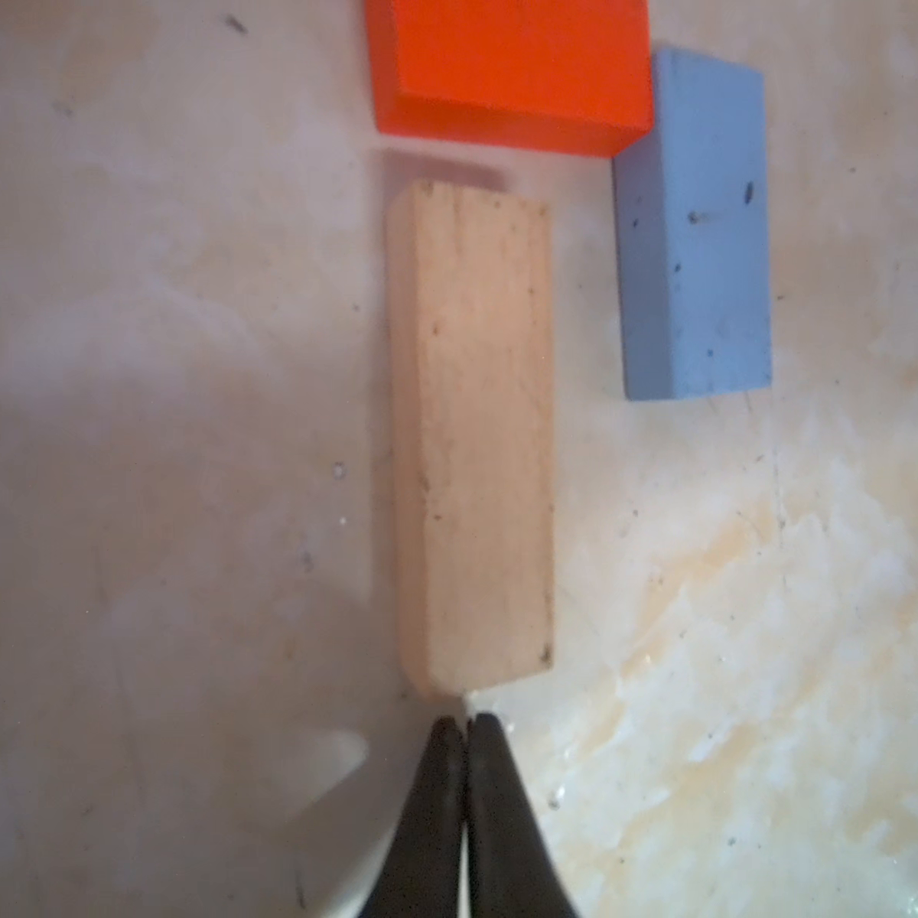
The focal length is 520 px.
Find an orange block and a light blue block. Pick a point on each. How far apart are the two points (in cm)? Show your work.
Orange block: at (511, 71), depth: about 8.2 cm
Light blue block: at (692, 230), depth: about 9.8 cm
Offset across the image: about 4.0 cm
Depth offset = 9.8 - 8.2 = 1.6 cm
Straight-line distance = sqrt(offset across the image^2 + depth offset^2) = sqrt(4.0^2 + 1.6^2) = 4.3 cm
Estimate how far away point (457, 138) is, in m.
0.090
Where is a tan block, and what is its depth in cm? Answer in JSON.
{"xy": [470, 437], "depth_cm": 8.2}
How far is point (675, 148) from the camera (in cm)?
9.6
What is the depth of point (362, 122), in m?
0.085
